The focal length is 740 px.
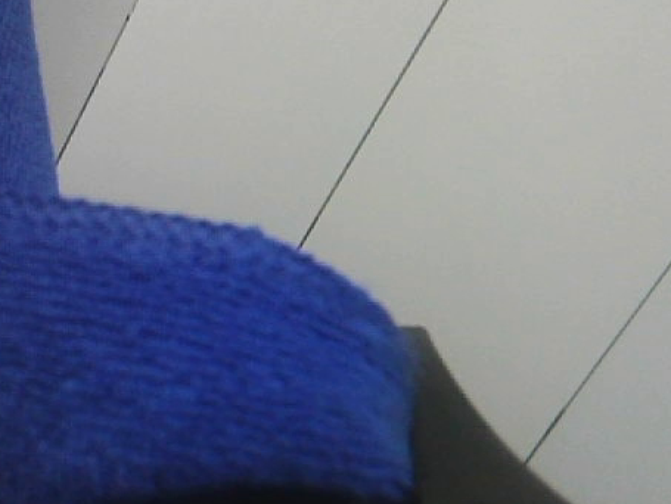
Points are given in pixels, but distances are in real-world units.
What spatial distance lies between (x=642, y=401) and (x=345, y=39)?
59.2 centimetres

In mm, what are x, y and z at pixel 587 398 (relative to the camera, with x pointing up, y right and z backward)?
(-185, 319, -939)

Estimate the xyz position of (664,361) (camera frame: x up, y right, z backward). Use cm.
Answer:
(-13.4, 40.2, -89.9)

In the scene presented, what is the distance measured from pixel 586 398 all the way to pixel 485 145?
13.60 inches

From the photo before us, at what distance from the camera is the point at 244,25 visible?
98.7 centimetres

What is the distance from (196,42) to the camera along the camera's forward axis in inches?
39.97

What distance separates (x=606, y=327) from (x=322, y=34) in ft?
1.714

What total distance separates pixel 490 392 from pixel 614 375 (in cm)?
15.8

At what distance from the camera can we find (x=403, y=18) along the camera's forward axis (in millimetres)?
915

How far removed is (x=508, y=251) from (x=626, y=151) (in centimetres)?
18.9

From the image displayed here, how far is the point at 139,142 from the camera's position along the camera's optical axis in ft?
3.532

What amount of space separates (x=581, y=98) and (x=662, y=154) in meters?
0.115

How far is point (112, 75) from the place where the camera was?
106.9 centimetres

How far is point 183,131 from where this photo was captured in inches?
41.35

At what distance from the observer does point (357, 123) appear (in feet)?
3.164

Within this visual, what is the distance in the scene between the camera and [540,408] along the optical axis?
960mm

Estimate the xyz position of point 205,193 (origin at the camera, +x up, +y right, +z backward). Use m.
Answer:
(0.083, -0.184, -1.059)

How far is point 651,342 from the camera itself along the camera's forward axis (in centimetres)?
90.0
